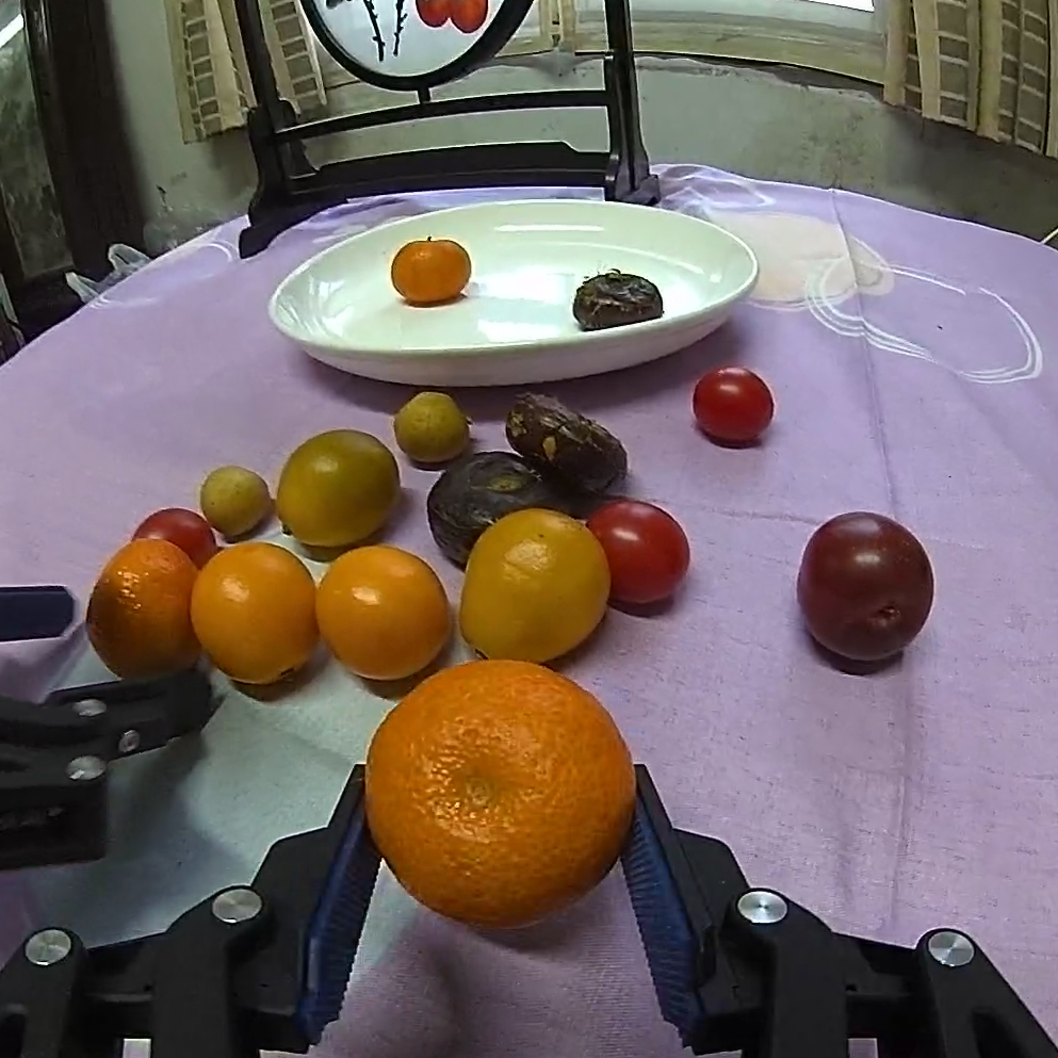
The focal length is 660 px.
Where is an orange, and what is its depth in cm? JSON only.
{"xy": [501, 777], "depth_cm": 9.4}
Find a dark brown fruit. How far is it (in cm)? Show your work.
Location: (560, 440)
Edge pixels: (508, 414), (622, 477)
Size in the image = √((622 - 508)² + (477 - 414)²) = 130 px
Real size ≈ 4.0 cm
Distance from the camera = focal length · real size / size in the image = 660 · 4.0 / 130 = 20.3 cm
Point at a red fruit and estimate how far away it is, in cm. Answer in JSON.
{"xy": [862, 585], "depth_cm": 14.4}
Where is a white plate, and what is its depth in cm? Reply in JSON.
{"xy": [324, 315], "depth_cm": 33.0}
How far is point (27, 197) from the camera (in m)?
1.097
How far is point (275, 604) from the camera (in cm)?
16.3
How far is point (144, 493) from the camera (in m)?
0.257
